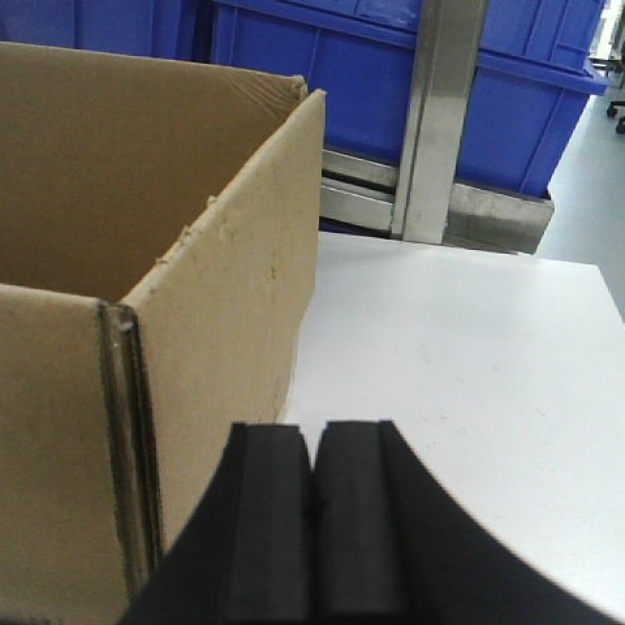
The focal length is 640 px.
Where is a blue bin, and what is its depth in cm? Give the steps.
Pixel: (526, 104)
Edge pixels: (518, 190), (544, 65)
Size in the image = sqrt((544 - 518)^2 + (190 - 65)^2) = 128 px
Actual size: about 15.9 cm
Depth = focal length * actual size / size in the image = 640 * 15.9 / 128 = 79.5 cm
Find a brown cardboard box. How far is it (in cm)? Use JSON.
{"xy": [103, 214], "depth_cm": 47.1}
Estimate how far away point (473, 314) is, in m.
0.672
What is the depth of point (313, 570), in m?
0.075
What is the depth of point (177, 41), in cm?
75.1
